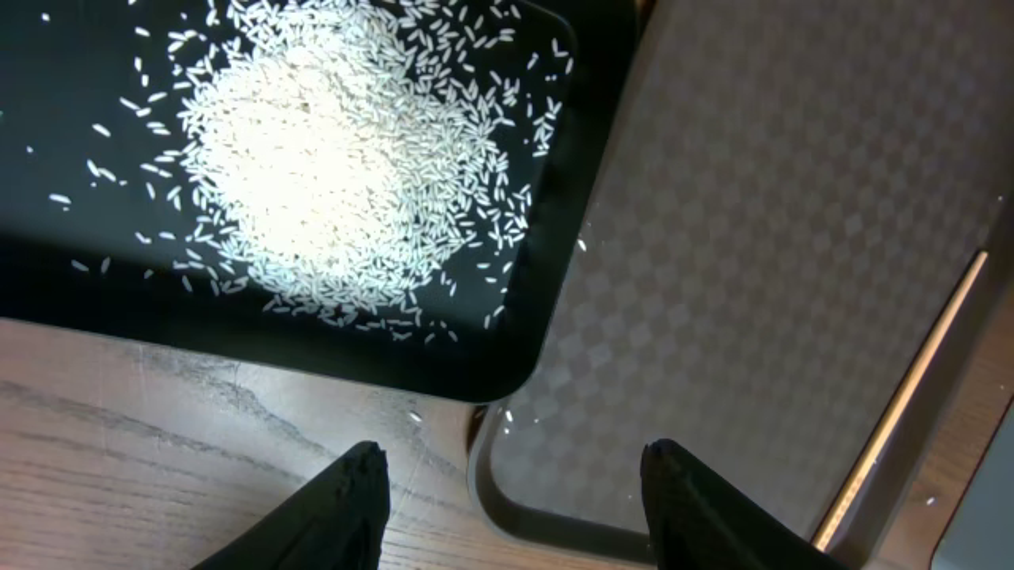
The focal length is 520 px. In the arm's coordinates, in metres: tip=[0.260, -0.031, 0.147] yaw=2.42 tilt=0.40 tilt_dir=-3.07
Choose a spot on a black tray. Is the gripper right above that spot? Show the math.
Black tray: pixel (68, 73)
Spot straight below the gripper: (413, 302)
Offset right in the picture: about -0.127 m
Offset up in the picture: about 0.093 m
Picture right, in the arm's axes = (cos(yaw), sin(yaw)) = (cos(2.42), sin(2.42)) = (-0.751, 0.661)
Picture up, in the arm's axes = (-sin(yaw), cos(yaw)) = (-0.661, -0.751)
Move = offset right * picture right + offset up * picture up = -0.127 * (-0.751, 0.661) + 0.093 * (-0.661, -0.751) = (0.034, -0.154) m
New position = tip + move = (0.260, -0.031) + (0.034, -0.154) = (0.294, -0.185) m
Distance to move = sqrt(0.034^2 + (-0.154)^2) = 0.158 m
Lined up (within 0.02 m)? 0.158 >= 0.02, so no
